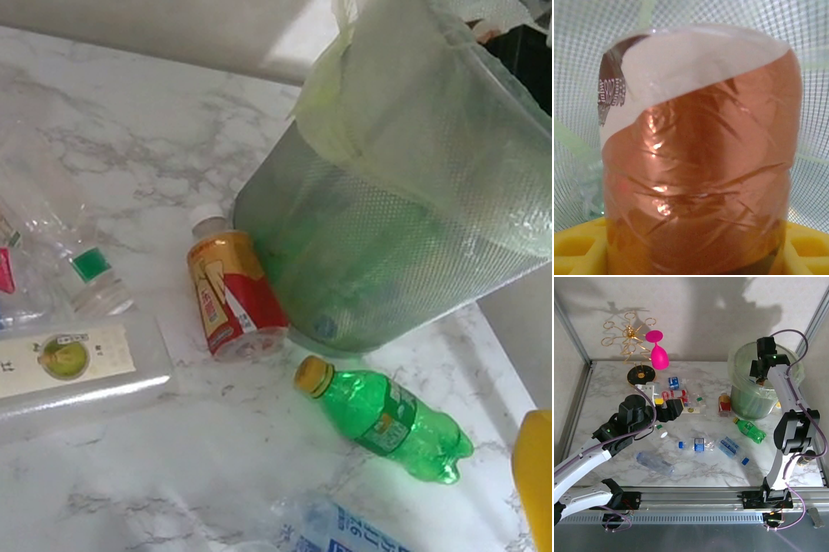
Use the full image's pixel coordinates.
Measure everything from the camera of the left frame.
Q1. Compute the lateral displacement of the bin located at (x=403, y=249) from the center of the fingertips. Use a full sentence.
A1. The side offset from the fingertips to the bin located at (x=403, y=249) works out to 10.8 centimetres right.

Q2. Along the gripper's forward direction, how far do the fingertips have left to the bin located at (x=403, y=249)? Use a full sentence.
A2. The axial distance from the jaws to the bin located at (x=403, y=249) is 28.7 centimetres.

